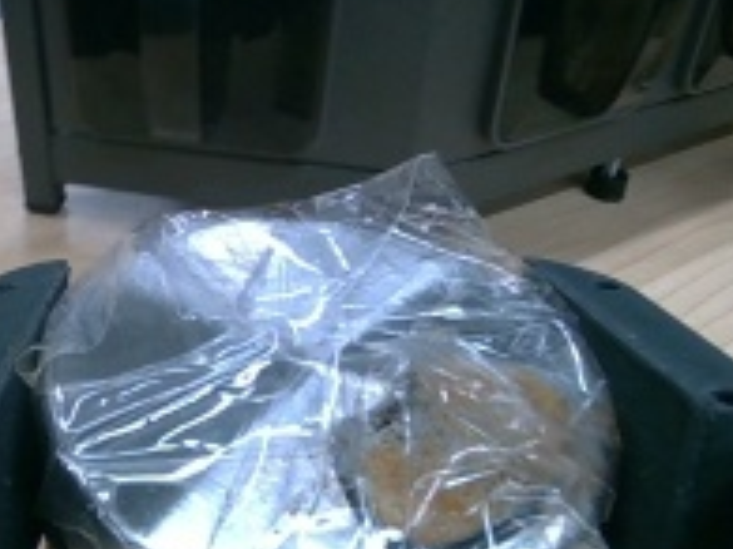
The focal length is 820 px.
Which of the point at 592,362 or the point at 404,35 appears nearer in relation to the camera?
the point at 592,362

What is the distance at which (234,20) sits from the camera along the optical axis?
0.21 m

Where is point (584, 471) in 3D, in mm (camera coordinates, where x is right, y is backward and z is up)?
(19, -78, -18)

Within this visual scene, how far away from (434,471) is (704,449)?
0.02 meters

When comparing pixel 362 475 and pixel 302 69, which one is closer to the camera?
pixel 362 475

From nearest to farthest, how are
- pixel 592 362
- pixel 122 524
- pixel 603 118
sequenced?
pixel 122 524
pixel 592 362
pixel 603 118

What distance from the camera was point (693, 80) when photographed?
12.52 inches

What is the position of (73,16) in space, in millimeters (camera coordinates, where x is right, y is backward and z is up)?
(-80, -212, 71)

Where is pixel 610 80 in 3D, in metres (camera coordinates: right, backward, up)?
(0.069, -0.257, 0.057)

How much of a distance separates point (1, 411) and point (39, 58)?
0.606 feet

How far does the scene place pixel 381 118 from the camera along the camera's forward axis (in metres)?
0.23

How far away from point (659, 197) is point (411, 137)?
147mm

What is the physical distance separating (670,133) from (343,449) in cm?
29.8

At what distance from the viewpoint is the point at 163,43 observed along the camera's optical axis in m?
0.19

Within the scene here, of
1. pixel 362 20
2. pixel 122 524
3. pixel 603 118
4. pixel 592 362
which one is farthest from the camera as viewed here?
pixel 603 118

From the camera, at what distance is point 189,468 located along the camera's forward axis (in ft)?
0.22

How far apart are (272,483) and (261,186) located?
0.618 feet

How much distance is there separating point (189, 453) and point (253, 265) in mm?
24

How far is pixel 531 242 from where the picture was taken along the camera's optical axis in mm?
299

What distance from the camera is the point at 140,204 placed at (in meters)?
0.28

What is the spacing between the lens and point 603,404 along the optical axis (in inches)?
3.32

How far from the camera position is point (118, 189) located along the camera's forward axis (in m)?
0.26

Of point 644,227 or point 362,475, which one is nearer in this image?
point 362,475
